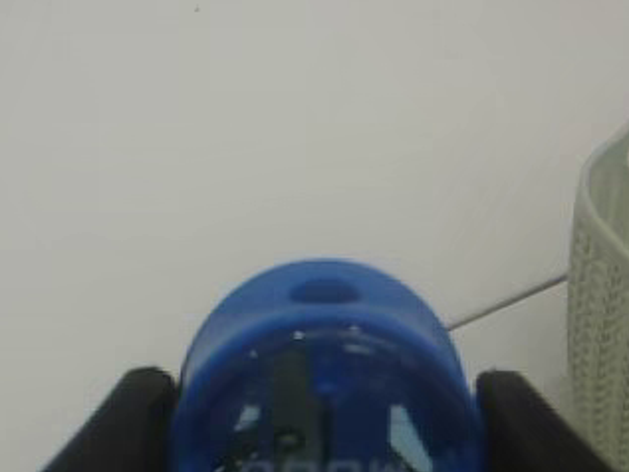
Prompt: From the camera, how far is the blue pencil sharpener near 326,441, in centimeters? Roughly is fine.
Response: It's roughly 11 centimetres from the lens.

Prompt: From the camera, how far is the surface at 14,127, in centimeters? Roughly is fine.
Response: It's roughly 43 centimetres from the lens.

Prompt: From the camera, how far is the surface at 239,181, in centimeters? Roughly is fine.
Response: It's roughly 40 centimetres from the lens.

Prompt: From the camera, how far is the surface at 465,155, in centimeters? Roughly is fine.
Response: It's roughly 42 centimetres from the lens.

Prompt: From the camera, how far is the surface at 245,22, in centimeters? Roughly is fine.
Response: It's roughly 51 centimetres from the lens.

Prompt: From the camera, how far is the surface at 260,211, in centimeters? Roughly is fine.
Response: It's roughly 39 centimetres from the lens.

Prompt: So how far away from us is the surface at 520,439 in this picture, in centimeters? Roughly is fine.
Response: The camera is 10 centimetres from the surface at 520,439.

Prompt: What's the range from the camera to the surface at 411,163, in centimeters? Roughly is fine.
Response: Its depth is about 42 centimetres.

